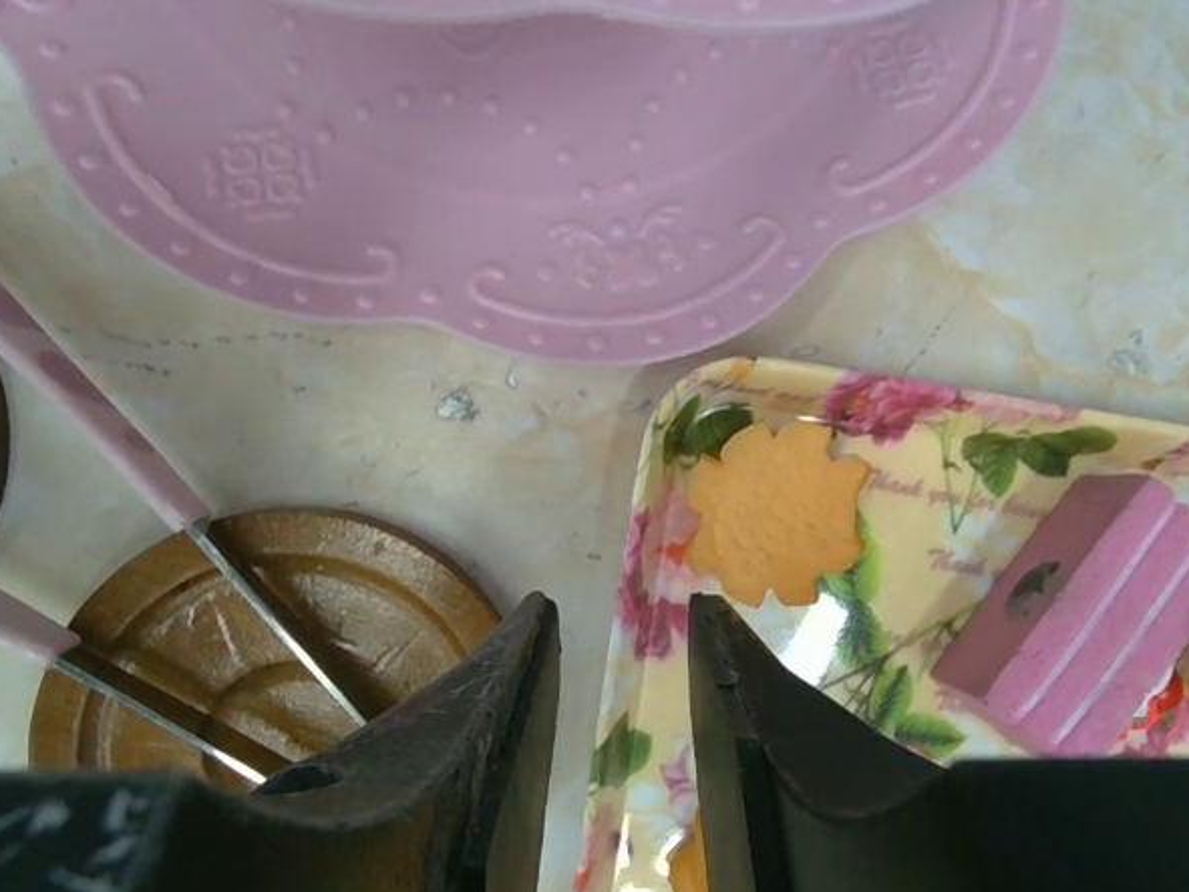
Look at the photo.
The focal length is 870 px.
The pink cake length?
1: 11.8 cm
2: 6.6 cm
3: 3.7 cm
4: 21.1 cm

2

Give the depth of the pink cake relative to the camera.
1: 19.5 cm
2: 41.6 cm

1

